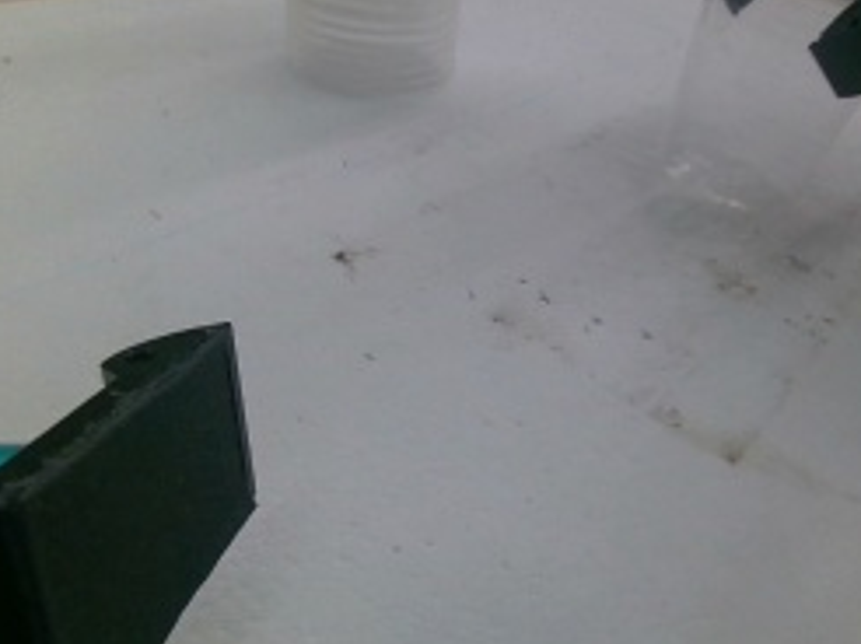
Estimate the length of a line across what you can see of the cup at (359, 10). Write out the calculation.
Real span ≈ 6.6 cm
Edges: (288, 10), (456, 10)
Span in the image = 456 − 288 = 168 px
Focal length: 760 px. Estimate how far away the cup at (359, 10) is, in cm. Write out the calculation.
Distance from the camera = focal length × real span ÷ span in the image = 760 × 6.6 ÷ 168 = 29.9 cm
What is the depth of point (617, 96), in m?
0.348
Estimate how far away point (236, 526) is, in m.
0.090
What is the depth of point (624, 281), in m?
0.230
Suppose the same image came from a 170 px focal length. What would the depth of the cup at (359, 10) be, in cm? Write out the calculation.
Distance from the camera = focal length × real span ÷ span in the image = 170 × 6.6 ÷ 168 = 6.7 cm
